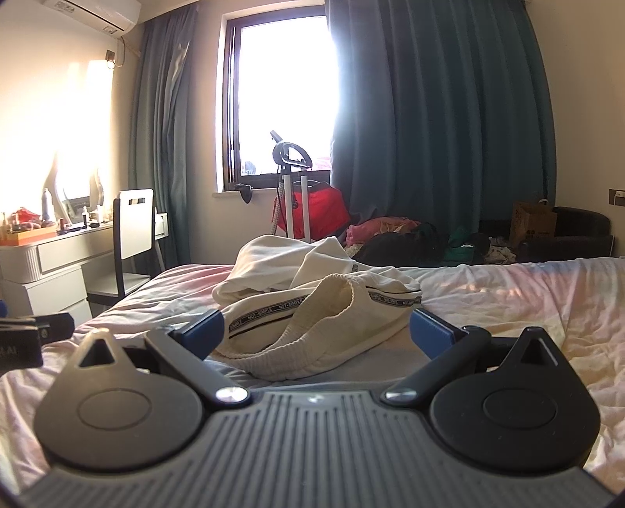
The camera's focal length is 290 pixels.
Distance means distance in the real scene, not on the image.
How much is the distance from the point at (309, 237) to the point at (104, 202)? 1.41m.
Verify: the point at (508, 300) has smaller depth from the camera than the point at (104, 202). Yes.
Roughly how far is the point at (470, 155) from the point at (174, 174) in the actual scene? 1.98m.
Determine the distance from the point at (352, 139) to the point at (508, 300). 1.36m.
the depth at the point at (352, 139)? 1.65m.
Which of these two is further from the camera: the point at (174, 174), the point at (309, 237)? The point at (174, 174).
